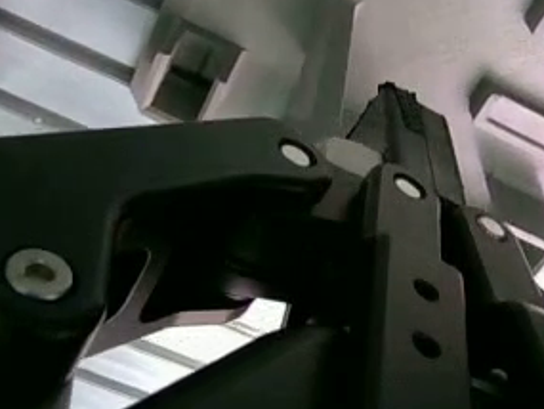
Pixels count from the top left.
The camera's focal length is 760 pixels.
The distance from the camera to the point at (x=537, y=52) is 32.1 centimeters.
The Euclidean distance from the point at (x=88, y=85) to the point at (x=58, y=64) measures 1.6 centimeters.
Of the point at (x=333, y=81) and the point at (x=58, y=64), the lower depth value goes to the point at (x=333, y=81).
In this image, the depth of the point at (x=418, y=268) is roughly 10.0 centimeters.
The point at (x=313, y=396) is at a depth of 8.2 centimeters.
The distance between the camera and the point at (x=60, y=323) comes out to 7.5 centimeters.
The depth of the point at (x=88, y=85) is 36.4 centimeters.
